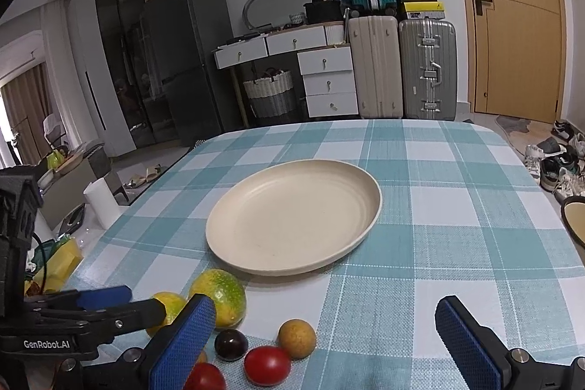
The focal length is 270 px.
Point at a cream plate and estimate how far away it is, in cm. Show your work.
Pixel: (294, 215)
Endpoints: (206, 241), (382, 195)
Size in pixels = sqrt((382 - 206)^2 + (241 - 195)^2) = 182 px
Real size: about 19.1 cm
Distance = focal length * real size / size in pixels = 270 * 19.1 / 182 = 28.3 cm
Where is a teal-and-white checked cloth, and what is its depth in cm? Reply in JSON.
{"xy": [443, 194], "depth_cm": 31.1}
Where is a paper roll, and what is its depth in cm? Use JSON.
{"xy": [100, 203], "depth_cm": 48.5}
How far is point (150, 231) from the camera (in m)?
0.34
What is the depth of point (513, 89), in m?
1.60
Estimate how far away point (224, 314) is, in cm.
18.3
